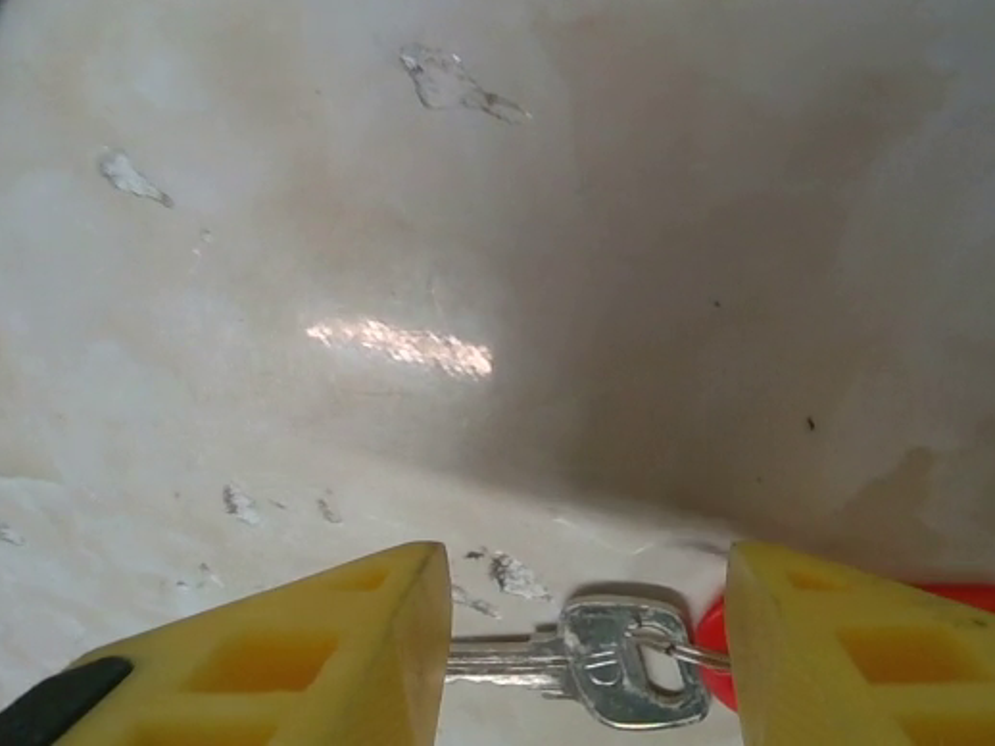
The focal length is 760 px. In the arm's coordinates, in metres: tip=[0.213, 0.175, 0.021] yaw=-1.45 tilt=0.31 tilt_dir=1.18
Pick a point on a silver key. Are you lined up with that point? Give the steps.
Silver key: pixel (586, 660)
Going straight down, the gripper lands at: (614, 516)
Gap right in the image ≈ -0.004 m
Gap up in the image ≈ -0.026 m
Image right, in the arm's axes = (cos(yaw), sin(yaw)) = (cos(-1.45), sin(-1.45)) = (0.121, -0.993)
Image up, in the arm's axes = (-sin(yaw), cos(yaw)) = (0.993, 0.121)
Move = gap right × image right + gap up × image up = -0.004 × (0.121, -0.993) + (-0.026) × (0.993, 0.121) = (-0.026, 0.001) m
Goal = tip + move = (0.213, 0.175) + (-0.026, 0.001) = (0.187, 0.176) m
Distance to move = √((-0.026)² + 0.001²) = 0.026 m
Lined up (within 0.02 m)? 0.026 ≥ 0.02, so no
